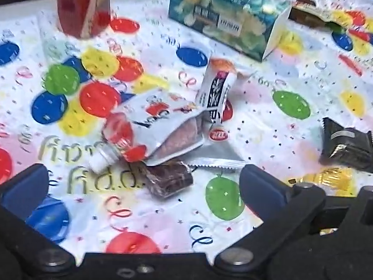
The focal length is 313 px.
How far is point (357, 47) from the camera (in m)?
0.463
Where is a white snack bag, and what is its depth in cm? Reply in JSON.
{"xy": [214, 98], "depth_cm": 28.0}
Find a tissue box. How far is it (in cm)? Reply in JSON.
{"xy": [227, 10], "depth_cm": 39.7}
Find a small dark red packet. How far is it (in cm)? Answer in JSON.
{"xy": [167, 178], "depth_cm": 24.3}
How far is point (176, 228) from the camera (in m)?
0.232
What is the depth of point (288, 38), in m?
0.452
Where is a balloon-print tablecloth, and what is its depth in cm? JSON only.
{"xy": [299, 76], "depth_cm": 39.4}
